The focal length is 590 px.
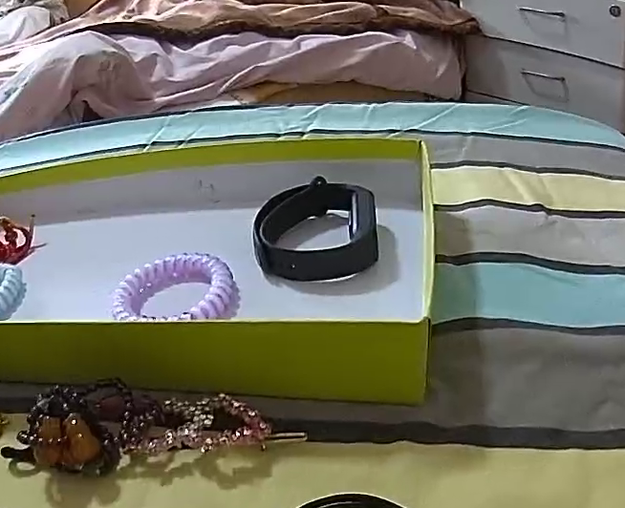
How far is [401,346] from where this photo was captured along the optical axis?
17.0cm

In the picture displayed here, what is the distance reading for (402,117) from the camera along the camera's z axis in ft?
1.350

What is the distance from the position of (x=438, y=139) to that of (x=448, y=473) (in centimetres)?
25.8

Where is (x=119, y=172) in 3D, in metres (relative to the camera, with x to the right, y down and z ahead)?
(-0.109, -0.051, 0.327)

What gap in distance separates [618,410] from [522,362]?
0.126ft

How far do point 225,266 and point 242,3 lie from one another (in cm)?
125.1

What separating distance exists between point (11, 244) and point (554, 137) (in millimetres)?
345

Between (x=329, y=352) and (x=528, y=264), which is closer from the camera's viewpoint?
(x=329, y=352)

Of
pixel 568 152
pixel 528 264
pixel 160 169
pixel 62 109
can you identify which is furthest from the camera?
pixel 62 109

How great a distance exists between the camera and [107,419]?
18.1 centimetres

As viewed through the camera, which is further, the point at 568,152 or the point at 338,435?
the point at 568,152

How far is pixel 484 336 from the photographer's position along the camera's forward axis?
207 mm

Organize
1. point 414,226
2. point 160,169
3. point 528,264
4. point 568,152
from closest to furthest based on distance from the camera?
point 528,264 → point 414,226 → point 160,169 → point 568,152

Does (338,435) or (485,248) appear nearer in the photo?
(338,435)

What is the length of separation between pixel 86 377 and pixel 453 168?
0.765 feet

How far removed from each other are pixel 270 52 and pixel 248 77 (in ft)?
0.237

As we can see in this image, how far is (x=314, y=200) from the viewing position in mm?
285

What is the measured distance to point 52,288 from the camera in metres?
0.265

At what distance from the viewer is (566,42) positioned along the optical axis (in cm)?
105.4

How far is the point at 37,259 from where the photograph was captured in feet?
0.963

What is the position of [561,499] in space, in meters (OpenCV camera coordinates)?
(0.073, 0.066, 0.147)

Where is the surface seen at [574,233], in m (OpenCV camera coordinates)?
(0.128, -0.016, 0.270)

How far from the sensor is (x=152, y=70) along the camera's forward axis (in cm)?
92.5
